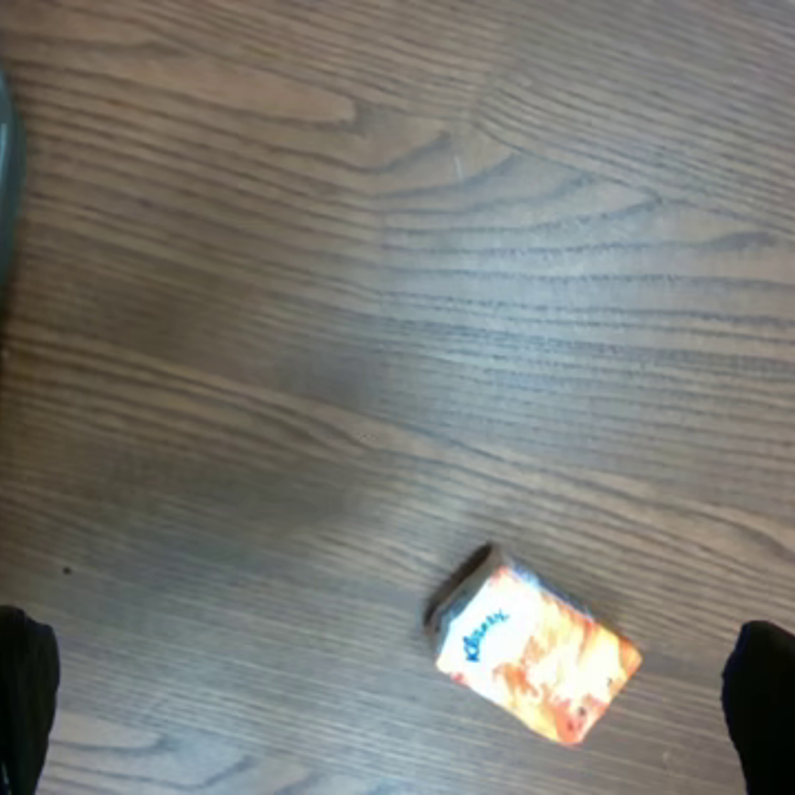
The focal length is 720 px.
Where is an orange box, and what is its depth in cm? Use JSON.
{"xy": [528, 652], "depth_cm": 29.4}
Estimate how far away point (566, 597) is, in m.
0.299
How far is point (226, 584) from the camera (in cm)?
31.1
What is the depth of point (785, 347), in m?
0.312
